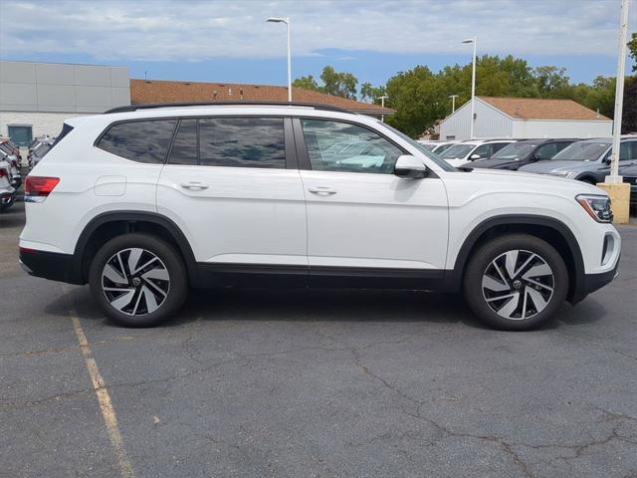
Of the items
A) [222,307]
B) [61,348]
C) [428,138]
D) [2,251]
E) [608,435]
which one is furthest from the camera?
[428,138]

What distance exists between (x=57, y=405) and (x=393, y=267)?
2.73 metres

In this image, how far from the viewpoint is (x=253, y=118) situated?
562 centimetres

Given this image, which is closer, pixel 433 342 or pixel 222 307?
pixel 433 342

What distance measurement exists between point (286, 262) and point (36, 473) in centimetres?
266

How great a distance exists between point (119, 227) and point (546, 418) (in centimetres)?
369

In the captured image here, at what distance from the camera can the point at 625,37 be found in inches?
507

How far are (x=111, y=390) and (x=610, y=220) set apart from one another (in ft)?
13.9

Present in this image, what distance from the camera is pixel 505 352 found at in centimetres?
503

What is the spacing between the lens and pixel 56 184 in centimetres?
549

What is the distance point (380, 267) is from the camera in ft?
17.7

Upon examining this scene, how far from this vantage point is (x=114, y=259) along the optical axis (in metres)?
5.50

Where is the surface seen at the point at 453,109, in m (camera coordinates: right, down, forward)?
(14.84, -14.30, 72.44)

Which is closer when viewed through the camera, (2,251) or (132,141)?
(132,141)

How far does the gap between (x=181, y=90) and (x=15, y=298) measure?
4037 cm

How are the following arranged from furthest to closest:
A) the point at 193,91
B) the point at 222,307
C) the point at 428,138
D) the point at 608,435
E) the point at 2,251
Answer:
the point at 428,138 → the point at 193,91 → the point at 2,251 → the point at 222,307 → the point at 608,435

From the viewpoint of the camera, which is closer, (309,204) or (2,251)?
(309,204)

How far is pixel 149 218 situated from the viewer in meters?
5.41

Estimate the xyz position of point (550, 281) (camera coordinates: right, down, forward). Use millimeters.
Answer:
(1923, 350, 5445)

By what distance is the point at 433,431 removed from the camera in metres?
3.69

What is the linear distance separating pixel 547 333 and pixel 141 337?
338cm

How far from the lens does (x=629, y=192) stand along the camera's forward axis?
1298 centimetres

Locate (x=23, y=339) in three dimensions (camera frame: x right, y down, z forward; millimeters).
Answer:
(-2387, 809, 5324)
